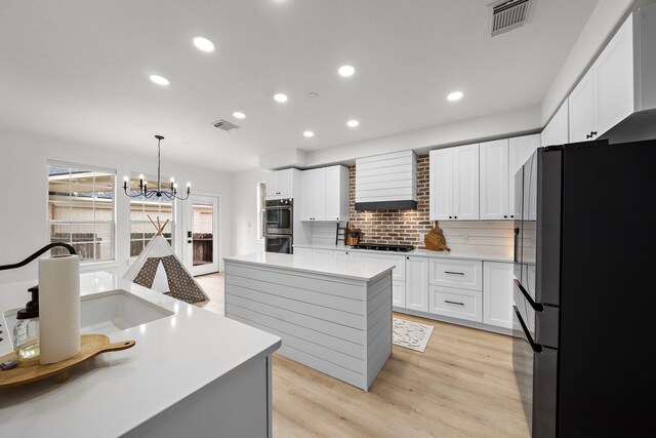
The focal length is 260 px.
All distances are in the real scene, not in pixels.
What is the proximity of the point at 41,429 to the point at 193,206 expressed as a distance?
6.12 m

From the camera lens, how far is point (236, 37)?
187cm

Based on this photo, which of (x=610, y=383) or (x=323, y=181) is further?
(x=323, y=181)

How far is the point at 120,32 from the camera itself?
1.81m

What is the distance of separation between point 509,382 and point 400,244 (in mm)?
2316

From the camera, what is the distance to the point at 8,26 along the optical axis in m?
1.74

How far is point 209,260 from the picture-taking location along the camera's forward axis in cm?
645

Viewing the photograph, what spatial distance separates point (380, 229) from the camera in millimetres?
4480

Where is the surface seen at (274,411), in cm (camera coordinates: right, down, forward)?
(-38, 136, 182)

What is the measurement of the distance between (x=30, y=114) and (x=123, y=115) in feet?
3.57

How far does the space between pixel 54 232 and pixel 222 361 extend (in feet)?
17.0

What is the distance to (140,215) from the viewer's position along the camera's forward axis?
5.13m

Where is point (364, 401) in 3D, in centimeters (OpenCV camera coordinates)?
(27, 135, 191)

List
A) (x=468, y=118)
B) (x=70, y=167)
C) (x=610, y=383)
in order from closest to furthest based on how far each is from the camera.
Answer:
(x=610, y=383) < (x=468, y=118) < (x=70, y=167)

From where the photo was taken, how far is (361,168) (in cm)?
428

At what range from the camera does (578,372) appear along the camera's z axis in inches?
47.6

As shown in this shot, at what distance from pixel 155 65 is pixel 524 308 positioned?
11.1 ft

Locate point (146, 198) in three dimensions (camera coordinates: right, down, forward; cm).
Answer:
(-364, -41, 517)

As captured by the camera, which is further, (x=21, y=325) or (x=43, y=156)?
(x=43, y=156)

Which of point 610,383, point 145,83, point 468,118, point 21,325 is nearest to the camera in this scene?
point 21,325

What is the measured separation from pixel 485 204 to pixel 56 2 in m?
4.19

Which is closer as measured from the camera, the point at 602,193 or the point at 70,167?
the point at 602,193

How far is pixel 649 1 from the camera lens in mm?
1305
